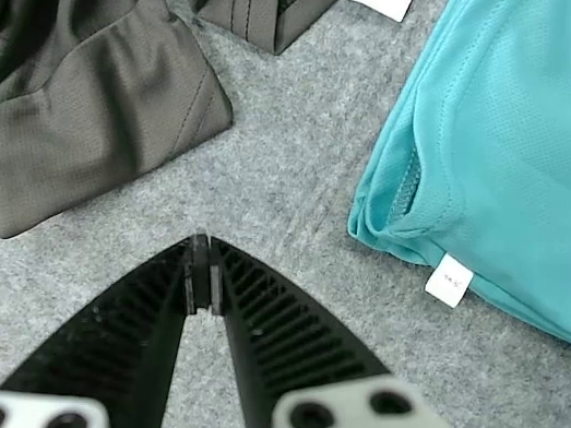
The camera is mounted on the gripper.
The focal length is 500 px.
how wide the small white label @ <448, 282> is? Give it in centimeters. ~1.3 cm.
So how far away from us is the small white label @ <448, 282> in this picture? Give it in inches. ~7.5 in.
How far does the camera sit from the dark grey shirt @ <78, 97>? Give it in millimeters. ~180 mm.
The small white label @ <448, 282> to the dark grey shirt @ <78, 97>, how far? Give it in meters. ~0.155 m.
